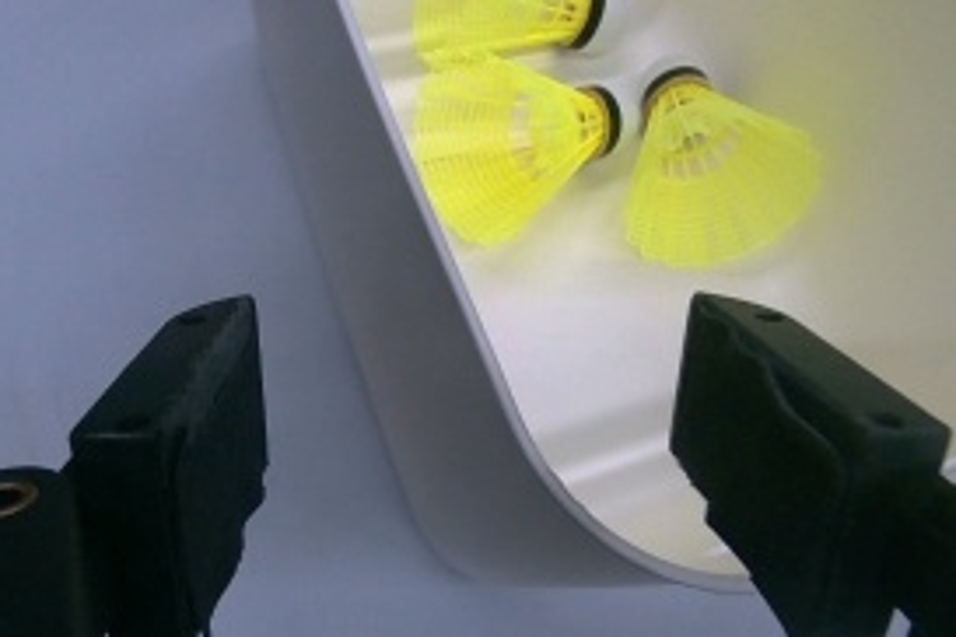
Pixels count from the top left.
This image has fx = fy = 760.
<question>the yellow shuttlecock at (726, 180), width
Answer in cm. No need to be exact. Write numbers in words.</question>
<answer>Six centimetres</answer>
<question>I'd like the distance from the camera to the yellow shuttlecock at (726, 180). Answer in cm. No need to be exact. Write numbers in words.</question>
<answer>Twenty-seven centimetres</answer>
